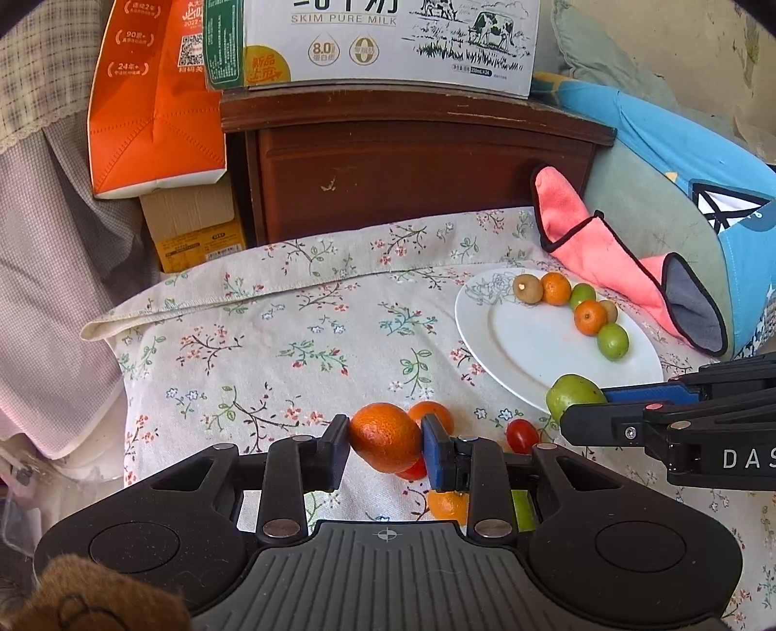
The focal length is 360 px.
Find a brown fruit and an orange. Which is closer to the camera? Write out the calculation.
Brown fruit: at (529, 290), depth: about 32.0 cm
Orange: at (383, 435), depth: about 14.0 cm
Compare the depths: 14.0 < 32.0
Closer to the camera: orange
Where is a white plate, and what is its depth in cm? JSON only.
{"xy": [526, 344], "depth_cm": 28.8}
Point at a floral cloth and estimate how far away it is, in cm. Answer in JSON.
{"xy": [251, 347], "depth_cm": 27.1}
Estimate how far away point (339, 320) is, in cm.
30.2
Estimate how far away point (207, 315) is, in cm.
29.2
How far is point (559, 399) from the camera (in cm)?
16.1
